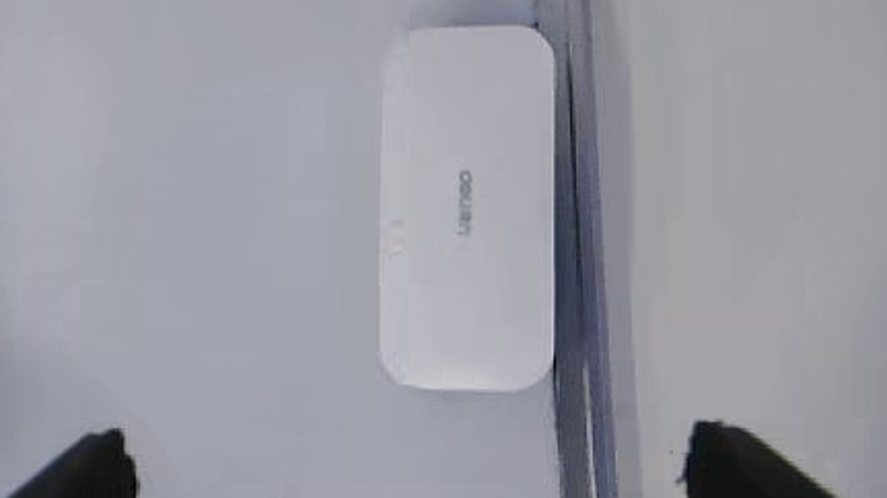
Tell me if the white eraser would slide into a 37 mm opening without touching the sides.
No
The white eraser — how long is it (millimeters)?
128
